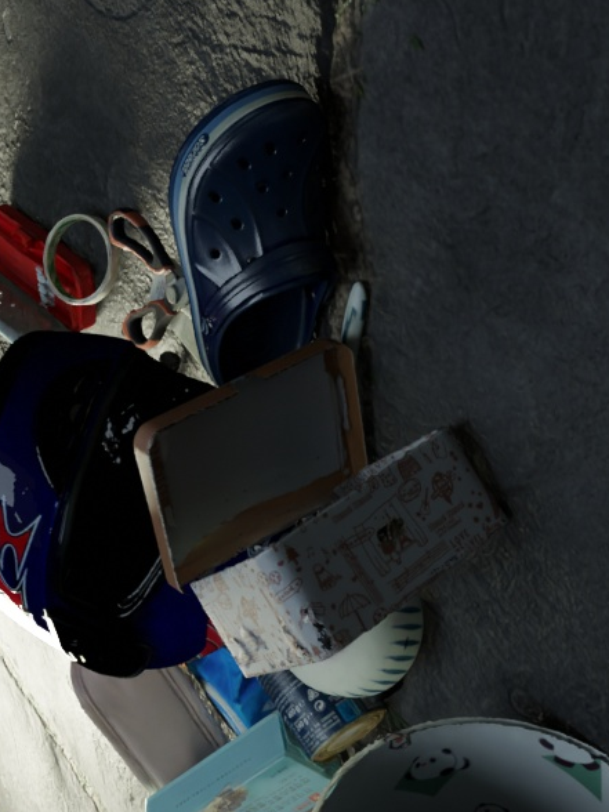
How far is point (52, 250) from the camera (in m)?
1.193
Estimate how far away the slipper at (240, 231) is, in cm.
88.6
